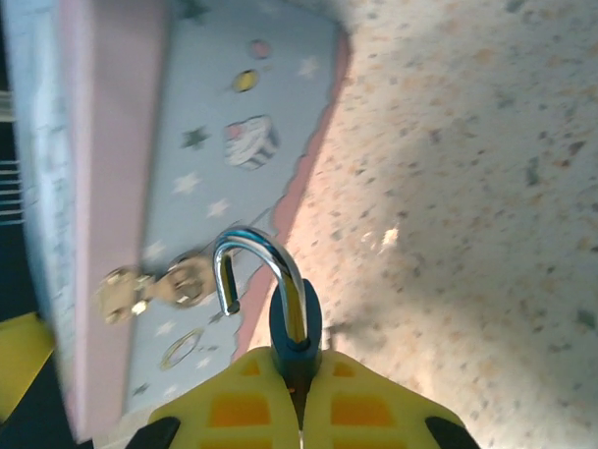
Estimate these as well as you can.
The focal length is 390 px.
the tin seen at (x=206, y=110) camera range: 4 in
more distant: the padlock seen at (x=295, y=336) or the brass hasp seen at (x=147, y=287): the brass hasp
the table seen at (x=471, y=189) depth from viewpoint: 4 in
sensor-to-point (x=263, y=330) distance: 7 in
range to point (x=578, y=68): 3 in
